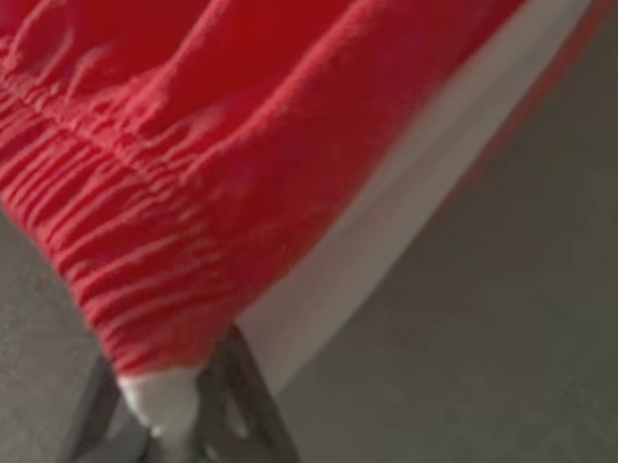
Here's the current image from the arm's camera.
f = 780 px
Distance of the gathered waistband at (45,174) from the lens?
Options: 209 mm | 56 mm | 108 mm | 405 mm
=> 108 mm
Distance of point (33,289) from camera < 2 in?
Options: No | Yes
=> No
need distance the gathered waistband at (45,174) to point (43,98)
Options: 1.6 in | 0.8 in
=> 0.8 in
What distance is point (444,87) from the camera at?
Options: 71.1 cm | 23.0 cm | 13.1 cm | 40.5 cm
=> 13.1 cm
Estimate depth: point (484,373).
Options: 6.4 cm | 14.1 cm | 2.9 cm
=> 14.1 cm
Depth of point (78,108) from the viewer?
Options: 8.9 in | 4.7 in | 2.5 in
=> 4.7 in
